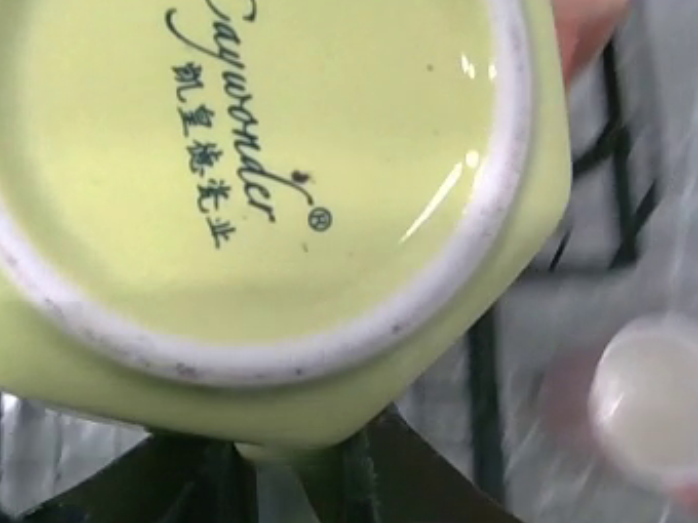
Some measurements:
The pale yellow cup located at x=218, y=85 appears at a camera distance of 0.077 m.
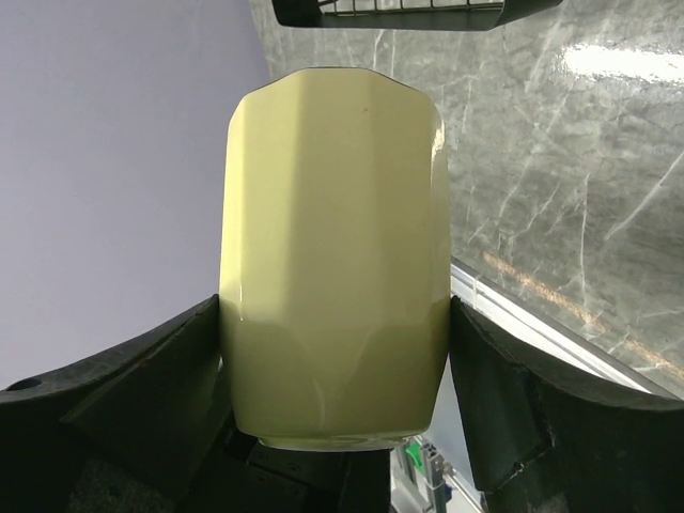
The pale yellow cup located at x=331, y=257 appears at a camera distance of 0.118 m.
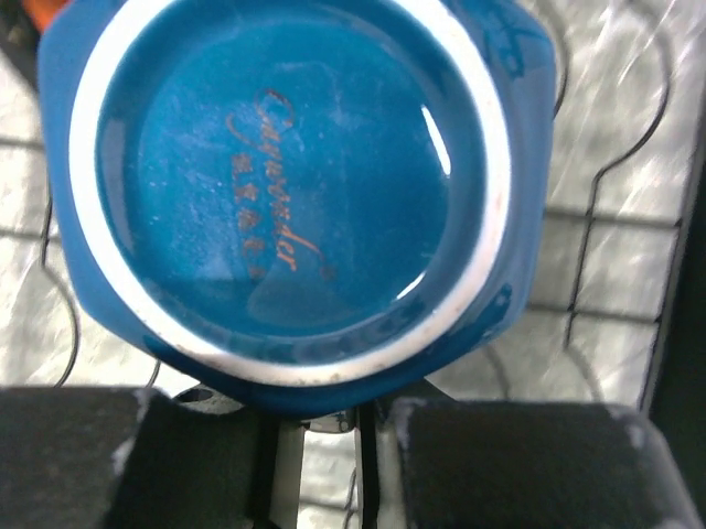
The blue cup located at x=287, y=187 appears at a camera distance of 0.074 m.
